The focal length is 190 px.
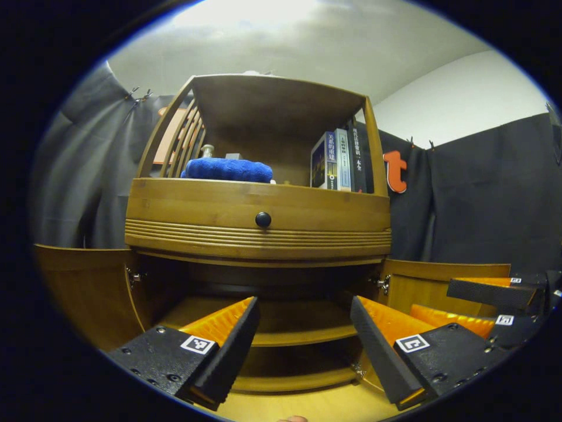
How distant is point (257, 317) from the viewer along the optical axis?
12.8 centimetres

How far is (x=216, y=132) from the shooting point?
60.3 cm

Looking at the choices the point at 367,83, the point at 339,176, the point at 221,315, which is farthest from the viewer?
the point at 367,83

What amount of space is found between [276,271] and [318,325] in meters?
0.248

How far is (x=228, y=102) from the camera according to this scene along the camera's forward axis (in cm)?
46.0

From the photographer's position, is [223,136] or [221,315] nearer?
[221,315]

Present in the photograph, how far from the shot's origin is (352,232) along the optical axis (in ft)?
0.948

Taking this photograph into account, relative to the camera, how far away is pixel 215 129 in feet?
1.932

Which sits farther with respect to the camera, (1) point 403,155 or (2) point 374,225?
(1) point 403,155

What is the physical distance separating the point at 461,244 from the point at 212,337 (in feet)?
2.621

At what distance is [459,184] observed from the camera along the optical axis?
484 mm

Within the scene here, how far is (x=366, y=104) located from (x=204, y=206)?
1.546 ft

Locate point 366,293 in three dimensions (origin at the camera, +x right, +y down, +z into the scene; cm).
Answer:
(18.9, 21.5, 35.6)

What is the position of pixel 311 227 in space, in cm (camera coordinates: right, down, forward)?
(4.7, 2.8, 28.2)

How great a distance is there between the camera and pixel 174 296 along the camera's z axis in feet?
1.338

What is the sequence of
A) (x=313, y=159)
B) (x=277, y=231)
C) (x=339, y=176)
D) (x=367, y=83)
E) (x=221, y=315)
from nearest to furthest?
(x=221, y=315) < (x=277, y=231) < (x=339, y=176) < (x=313, y=159) < (x=367, y=83)

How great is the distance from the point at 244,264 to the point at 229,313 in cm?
16.7

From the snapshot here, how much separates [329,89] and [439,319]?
0.544 meters

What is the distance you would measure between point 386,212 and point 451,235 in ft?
1.661

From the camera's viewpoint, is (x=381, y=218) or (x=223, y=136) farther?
(x=223, y=136)

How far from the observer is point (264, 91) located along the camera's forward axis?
1.363 feet

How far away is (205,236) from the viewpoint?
264 mm

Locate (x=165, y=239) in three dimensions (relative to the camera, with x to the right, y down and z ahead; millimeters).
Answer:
(-184, 49, 255)
